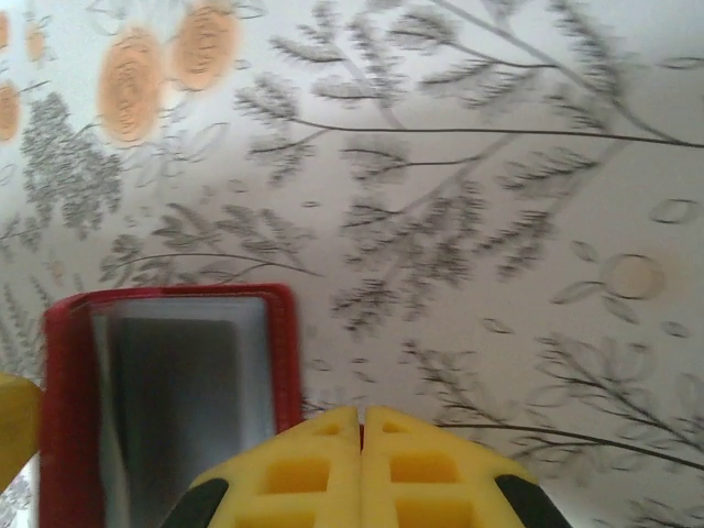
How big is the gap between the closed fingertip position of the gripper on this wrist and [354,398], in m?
0.022

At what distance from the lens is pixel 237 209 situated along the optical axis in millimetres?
134

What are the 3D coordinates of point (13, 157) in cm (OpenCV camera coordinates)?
(-17.1, -5.3, 21.2)

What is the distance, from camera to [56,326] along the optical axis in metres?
0.124

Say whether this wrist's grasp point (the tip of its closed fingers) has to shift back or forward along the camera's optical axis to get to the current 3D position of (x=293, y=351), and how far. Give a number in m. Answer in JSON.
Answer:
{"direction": "forward", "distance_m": 0.030}

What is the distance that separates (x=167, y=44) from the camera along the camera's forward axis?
0.484ft

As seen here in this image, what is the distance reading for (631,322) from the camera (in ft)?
0.268

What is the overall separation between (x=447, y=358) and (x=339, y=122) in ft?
0.217

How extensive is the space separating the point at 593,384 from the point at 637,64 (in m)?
0.062

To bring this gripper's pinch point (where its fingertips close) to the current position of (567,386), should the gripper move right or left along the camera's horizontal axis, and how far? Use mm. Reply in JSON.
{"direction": "right", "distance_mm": 43}

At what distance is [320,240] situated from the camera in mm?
118

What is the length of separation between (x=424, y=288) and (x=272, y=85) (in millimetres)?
74

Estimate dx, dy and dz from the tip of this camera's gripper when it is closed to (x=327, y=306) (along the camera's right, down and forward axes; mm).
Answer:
(-9, -24, 25)

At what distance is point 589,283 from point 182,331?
107 millimetres

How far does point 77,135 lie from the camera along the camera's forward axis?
180 mm

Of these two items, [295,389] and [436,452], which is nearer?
[436,452]

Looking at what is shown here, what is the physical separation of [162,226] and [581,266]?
0.134 meters

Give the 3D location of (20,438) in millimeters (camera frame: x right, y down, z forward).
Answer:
(-86, 45, 109)

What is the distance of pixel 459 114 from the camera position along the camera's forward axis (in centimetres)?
9.7

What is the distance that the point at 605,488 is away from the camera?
0.085 m

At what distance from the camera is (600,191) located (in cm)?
8.3

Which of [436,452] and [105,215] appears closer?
[436,452]

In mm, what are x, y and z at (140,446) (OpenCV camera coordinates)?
(-66, 56, 131)

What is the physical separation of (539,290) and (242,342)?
0.079 metres

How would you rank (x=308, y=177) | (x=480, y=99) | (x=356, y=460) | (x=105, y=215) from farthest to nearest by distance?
(x=105, y=215)
(x=308, y=177)
(x=480, y=99)
(x=356, y=460)

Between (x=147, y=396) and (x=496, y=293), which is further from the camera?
(x=147, y=396)

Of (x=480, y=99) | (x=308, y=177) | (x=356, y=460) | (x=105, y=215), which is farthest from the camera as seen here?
(x=105, y=215)
